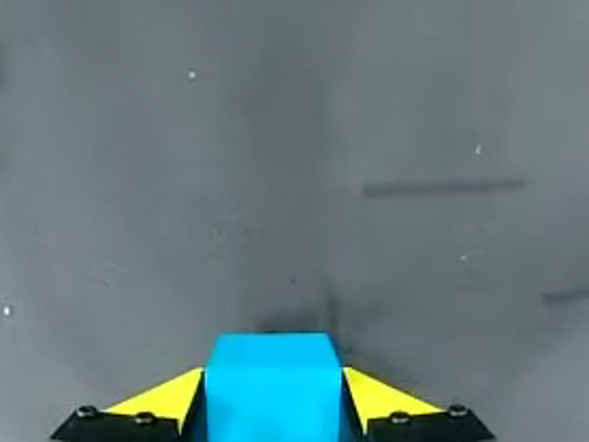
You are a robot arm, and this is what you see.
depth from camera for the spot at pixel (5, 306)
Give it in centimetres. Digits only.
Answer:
13.1
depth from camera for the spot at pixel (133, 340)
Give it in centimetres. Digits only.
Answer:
12.8
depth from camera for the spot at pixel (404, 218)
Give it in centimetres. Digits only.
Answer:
12.4
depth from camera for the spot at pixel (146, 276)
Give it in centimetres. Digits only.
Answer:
12.8
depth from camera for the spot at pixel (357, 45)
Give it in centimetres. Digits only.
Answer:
12.4
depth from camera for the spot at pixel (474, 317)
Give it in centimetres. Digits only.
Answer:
12.3
